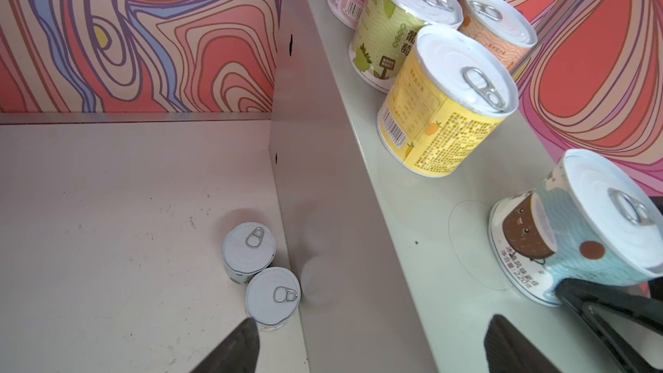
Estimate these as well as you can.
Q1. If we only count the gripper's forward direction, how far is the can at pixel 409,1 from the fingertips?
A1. 6.3 in

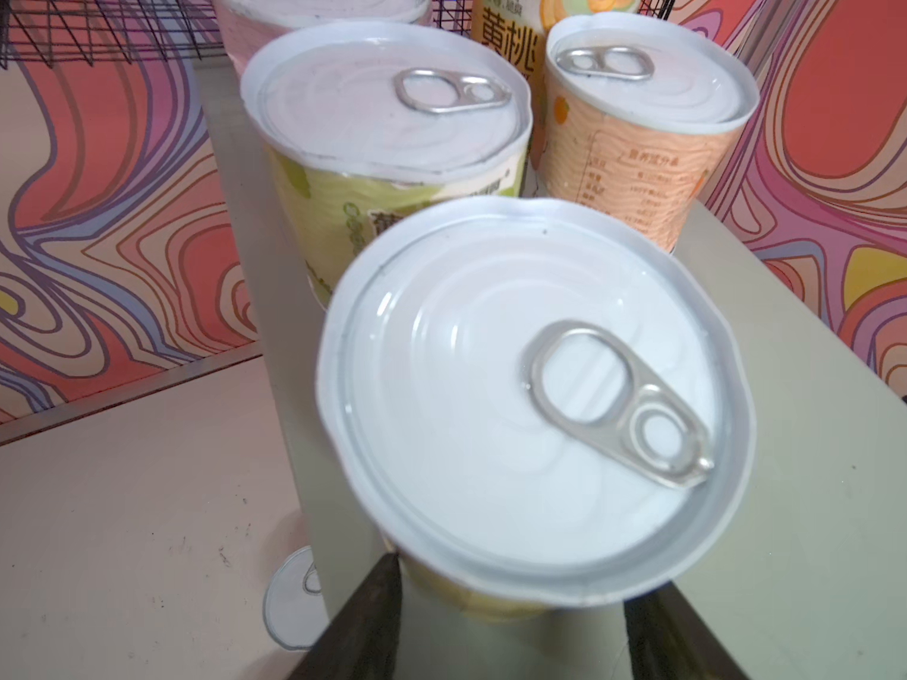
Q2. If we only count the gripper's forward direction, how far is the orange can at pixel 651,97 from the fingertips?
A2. 3.5 in

